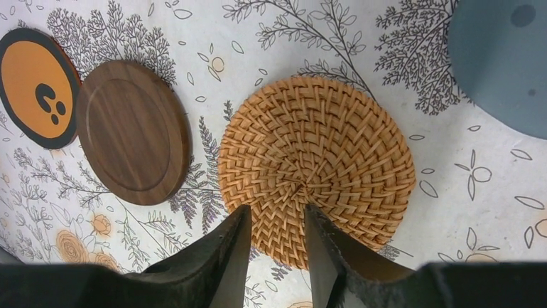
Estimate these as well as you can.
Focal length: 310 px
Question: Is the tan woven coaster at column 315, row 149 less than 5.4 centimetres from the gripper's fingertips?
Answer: Yep.

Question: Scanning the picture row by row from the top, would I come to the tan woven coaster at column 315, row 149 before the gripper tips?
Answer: Yep.

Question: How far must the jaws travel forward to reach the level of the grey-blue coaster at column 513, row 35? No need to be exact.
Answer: 1 inch ahead.

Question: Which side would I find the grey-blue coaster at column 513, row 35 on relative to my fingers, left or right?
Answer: For the grey-blue coaster at column 513, row 35, it's right.

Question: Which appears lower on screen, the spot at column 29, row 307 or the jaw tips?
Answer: The spot at column 29, row 307 is lower in the frame.

